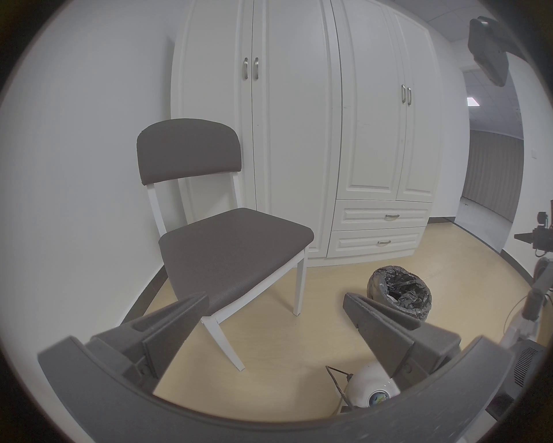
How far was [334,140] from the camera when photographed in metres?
0.598

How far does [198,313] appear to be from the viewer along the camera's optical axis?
3.07 inches

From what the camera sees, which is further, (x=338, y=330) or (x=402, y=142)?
(x=402, y=142)

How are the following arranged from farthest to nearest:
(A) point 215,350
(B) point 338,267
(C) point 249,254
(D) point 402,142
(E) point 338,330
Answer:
(B) point 338,267 → (D) point 402,142 → (E) point 338,330 → (A) point 215,350 → (C) point 249,254

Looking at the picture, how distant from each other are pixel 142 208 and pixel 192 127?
1.762 feet

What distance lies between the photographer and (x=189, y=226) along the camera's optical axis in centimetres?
47.1

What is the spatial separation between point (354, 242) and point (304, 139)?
0.642 m

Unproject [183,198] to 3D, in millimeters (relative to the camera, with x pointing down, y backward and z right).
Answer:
(-119, -693, -475)

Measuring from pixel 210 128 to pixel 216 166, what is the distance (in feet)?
0.488

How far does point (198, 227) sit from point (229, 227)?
4.42 inches

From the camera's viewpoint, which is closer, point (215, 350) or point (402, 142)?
point (215, 350)

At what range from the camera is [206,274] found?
272mm

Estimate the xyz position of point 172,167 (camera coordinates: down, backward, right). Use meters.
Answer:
(-0.176, -0.404, -0.330)

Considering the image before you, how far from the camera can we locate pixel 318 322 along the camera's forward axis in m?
0.570

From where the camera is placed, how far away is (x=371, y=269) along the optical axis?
84.8 centimetres

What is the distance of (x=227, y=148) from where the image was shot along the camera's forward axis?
53.6 centimetres

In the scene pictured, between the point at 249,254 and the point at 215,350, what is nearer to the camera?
the point at 249,254

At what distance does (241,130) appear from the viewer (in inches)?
22.72

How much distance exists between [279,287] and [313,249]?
28.9cm

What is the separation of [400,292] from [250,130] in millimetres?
956

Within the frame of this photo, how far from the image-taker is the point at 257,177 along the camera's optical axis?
0.667m

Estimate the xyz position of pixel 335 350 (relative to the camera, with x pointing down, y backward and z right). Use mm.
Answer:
(503, -442, 233)

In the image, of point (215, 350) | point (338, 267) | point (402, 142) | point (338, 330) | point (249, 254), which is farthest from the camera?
point (338, 267)
